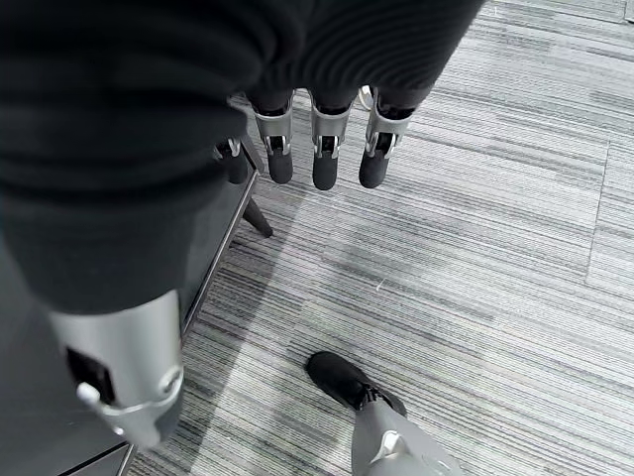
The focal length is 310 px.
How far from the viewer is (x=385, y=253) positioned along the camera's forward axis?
0.616m

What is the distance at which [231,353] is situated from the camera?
610mm

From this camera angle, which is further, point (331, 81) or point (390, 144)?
point (390, 144)

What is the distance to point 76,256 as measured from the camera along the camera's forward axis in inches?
2.27

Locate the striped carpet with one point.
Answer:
(494, 248)

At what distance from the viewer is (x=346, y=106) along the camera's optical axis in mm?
125

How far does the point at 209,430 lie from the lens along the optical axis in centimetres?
58.0

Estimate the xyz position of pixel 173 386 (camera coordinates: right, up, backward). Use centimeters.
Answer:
(-3.8, -3.9, -9.2)

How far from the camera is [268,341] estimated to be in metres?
0.605

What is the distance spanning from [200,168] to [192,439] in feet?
2.165

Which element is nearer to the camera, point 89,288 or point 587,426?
point 89,288

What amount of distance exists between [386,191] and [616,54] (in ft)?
1.955

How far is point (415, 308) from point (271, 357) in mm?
285

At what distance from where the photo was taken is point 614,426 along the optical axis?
0.487 m

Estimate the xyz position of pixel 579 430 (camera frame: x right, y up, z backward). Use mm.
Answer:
(443, -286, -493)

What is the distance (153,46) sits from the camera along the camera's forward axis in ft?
0.138

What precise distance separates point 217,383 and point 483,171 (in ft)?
2.208

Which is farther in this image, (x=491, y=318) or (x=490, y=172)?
(x=490, y=172)
